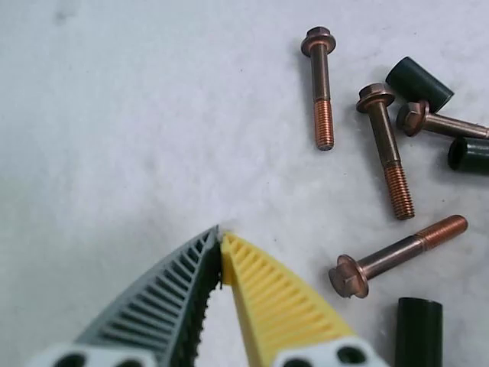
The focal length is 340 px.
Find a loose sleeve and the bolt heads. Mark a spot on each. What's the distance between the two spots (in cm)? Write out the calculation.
Loose sleeve: pixel (470, 153), depth ≈ 16.6 cm
Bolt heads: pixel (413, 119), depth ≈ 17.6 cm
Difference in the image plane ≈ 2.9 cm
Depth difference = 17.6 − 16.6 = 1.0 cm
Total distance = √(difference in the image plane² + depth difference²) = √(2.9² + 1.0²) = 3.1 cm
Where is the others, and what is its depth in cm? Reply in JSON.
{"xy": [321, 87], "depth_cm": 18.3}
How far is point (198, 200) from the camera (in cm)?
16.7
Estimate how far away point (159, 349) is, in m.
0.076
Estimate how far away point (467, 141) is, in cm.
16.8
